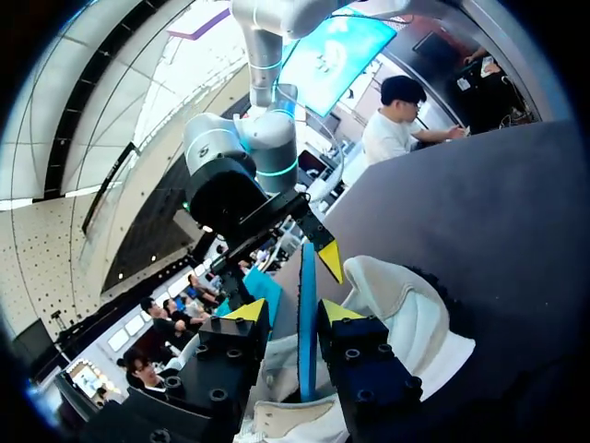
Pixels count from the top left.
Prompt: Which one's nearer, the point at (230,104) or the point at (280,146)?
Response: The point at (280,146)

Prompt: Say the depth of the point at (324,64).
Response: 1126 millimeters

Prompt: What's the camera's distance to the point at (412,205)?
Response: 318 millimeters

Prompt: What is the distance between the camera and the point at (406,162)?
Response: 477 millimeters

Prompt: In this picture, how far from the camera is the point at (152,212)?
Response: 5530 millimeters

